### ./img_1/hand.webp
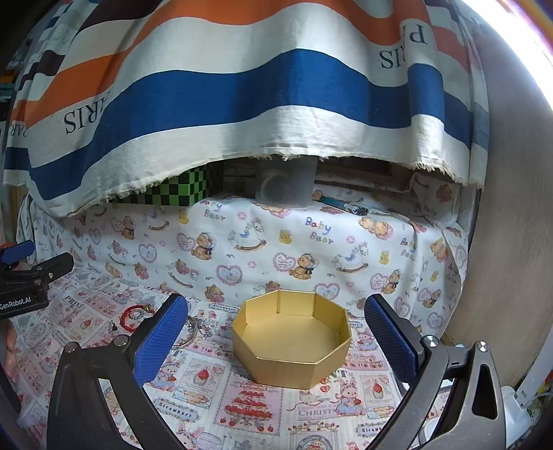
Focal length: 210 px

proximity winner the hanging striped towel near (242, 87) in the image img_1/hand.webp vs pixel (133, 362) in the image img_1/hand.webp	Pixel (133, 362) in the image img_1/hand.webp.
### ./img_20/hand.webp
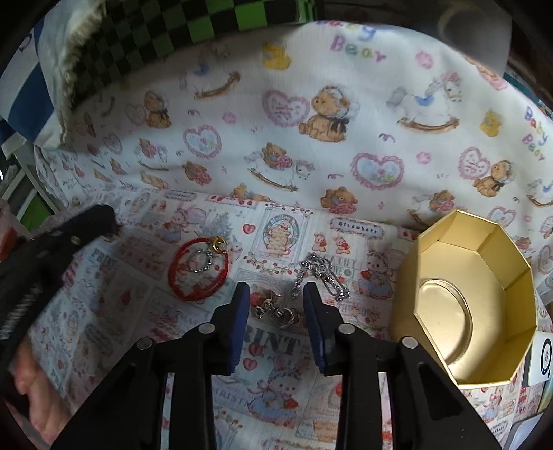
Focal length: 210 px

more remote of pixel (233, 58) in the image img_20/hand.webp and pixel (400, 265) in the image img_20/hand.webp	Pixel (400, 265) in the image img_20/hand.webp.
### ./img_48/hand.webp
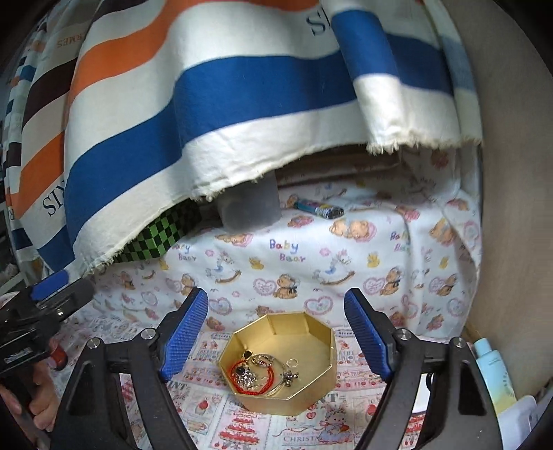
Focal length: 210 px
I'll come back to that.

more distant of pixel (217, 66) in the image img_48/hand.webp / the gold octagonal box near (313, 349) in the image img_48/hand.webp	The gold octagonal box near (313, 349) in the image img_48/hand.webp.
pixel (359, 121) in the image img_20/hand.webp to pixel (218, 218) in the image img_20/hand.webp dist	135mm.
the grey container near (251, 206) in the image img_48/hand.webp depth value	236mm.
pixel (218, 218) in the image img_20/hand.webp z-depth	179mm.
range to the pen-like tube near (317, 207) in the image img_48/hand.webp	242mm.
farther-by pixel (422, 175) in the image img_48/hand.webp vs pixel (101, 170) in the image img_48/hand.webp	95mm.
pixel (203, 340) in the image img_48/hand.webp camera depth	267mm.
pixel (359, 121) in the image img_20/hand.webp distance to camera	103mm.
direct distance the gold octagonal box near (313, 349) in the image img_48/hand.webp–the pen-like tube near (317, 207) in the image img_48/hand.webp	168mm.
